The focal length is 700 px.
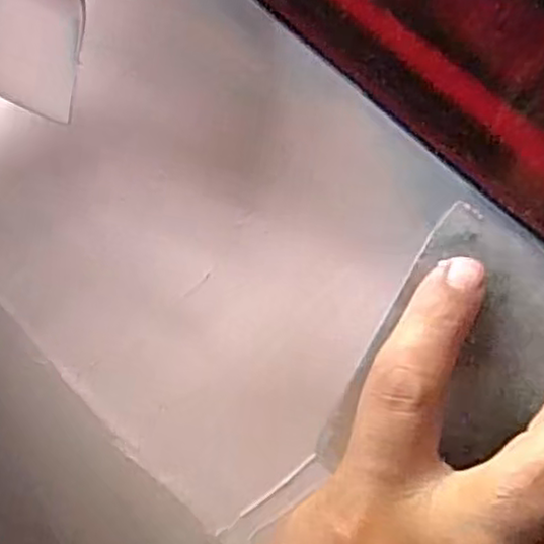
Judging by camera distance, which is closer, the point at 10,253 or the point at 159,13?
the point at 159,13

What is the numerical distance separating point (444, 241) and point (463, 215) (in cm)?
1.1

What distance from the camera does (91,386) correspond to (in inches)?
12.90

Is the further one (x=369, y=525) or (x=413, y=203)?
(x=413, y=203)

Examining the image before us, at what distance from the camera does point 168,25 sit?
0.969 feet

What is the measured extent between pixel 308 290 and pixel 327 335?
2.1cm

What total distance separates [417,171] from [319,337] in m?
0.082

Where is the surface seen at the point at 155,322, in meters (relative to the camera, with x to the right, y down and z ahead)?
(-0.056, 0.023, 0.324)

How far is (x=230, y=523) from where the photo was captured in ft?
1.025

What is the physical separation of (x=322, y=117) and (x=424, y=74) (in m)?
0.041

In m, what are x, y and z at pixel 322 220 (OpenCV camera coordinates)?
(0.019, -0.023, 0.295)

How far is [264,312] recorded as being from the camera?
0.313 metres

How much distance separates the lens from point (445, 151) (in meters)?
0.265

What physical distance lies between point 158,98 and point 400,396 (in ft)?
0.566

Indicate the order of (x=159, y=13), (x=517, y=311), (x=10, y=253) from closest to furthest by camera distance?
(x=517, y=311), (x=159, y=13), (x=10, y=253)

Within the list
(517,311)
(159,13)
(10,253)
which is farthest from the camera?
(10,253)

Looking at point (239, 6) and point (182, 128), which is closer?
point (239, 6)

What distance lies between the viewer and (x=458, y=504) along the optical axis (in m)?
0.218

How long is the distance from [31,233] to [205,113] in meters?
0.113

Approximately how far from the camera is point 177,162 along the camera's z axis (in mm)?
315

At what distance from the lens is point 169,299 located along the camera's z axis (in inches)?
12.67

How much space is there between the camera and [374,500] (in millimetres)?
223

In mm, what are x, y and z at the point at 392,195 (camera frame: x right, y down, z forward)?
(45, -31, 281)
